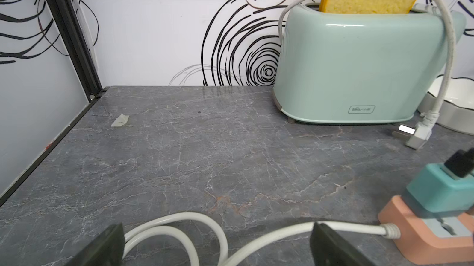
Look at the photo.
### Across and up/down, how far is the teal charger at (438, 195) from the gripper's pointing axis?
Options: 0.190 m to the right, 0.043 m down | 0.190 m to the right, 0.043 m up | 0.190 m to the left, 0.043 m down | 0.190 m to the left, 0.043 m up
0.190 m to the right, 0.043 m down

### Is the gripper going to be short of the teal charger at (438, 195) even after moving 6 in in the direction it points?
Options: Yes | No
No

